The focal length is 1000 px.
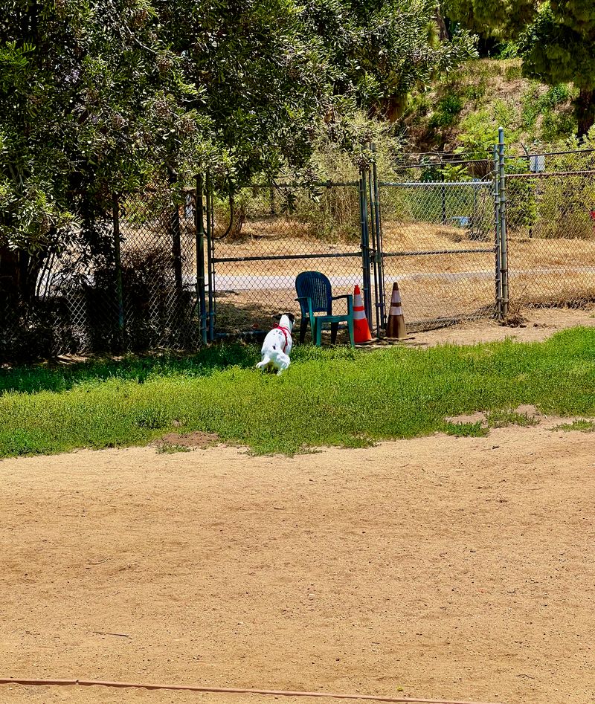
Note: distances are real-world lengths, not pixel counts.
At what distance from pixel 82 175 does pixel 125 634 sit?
7.75 meters

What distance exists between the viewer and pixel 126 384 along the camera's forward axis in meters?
10.7

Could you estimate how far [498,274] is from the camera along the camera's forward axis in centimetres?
1490

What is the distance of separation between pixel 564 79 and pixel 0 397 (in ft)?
82.2

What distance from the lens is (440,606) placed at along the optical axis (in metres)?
5.21

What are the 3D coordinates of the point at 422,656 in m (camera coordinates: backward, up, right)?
(-4.64, -1.41, 0.58)

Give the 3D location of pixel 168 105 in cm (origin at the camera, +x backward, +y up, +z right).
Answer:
(-1061, 260, -136)

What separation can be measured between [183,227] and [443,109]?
30007 mm

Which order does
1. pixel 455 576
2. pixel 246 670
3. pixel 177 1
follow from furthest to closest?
pixel 177 1 → pixel 455 576 → pixel 246 670

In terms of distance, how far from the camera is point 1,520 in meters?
6.67

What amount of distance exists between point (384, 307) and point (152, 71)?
5.21 metres

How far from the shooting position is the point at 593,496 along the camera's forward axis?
6.81 m

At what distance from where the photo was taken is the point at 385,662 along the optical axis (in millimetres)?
4582

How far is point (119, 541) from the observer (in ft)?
20.4

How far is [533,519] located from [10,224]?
6660 millimetres

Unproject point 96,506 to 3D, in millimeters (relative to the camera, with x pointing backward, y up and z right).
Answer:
(-6898, -1064, -1384)

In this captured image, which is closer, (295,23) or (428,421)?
(428,421)

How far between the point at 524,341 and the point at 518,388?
3.48m

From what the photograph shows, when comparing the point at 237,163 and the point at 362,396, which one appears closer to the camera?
the point at 362,396

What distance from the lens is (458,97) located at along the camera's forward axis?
41.2 m

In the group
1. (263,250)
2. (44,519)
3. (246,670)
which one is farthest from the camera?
(263,250)

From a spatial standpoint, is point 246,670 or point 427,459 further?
point 427,459

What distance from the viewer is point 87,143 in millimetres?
10312
